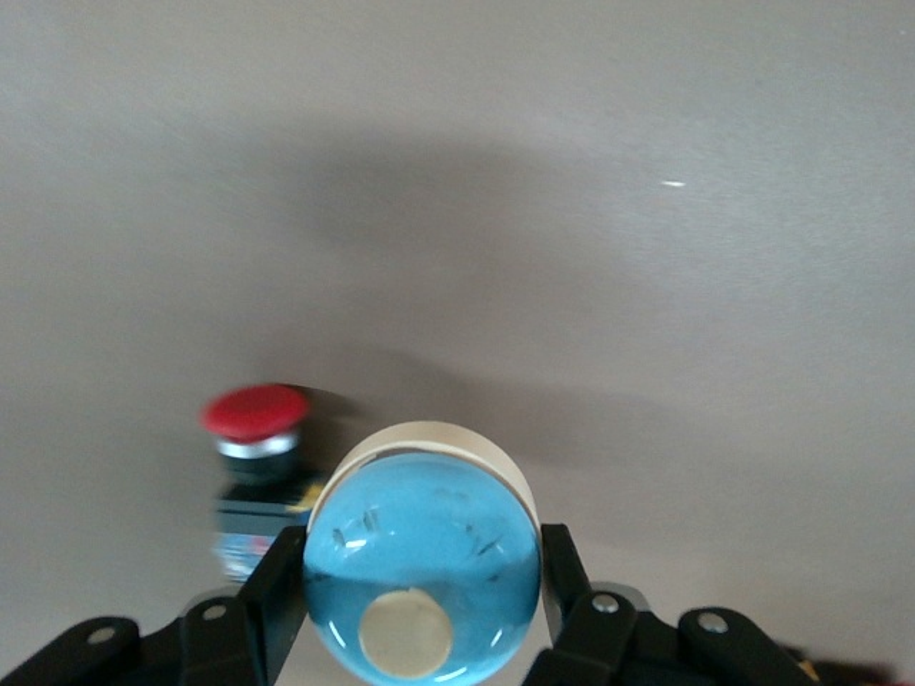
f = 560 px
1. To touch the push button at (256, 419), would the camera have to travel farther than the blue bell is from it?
yes
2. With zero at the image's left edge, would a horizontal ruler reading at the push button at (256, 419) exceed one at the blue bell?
no
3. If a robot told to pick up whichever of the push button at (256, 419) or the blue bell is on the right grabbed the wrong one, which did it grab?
the push button
